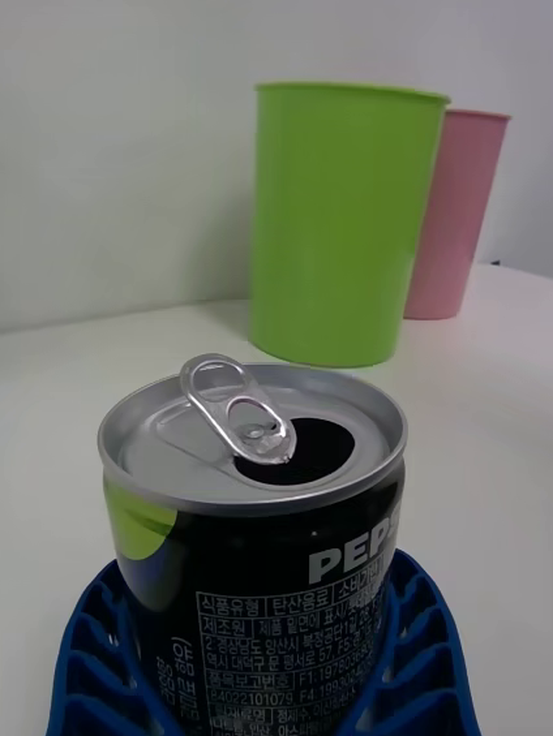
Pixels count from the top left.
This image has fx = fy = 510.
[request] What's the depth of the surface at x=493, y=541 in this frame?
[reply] 26.8 centimetres.
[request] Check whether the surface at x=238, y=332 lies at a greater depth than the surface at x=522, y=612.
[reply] Yes.
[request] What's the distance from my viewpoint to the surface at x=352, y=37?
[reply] 60.2 centimetres.
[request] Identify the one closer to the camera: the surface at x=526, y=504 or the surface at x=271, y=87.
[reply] The surface at x=526, y=504.
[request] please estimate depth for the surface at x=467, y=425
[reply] 38.4 centimetres.
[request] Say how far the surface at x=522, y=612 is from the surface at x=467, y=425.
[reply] 17.5 centimetres.
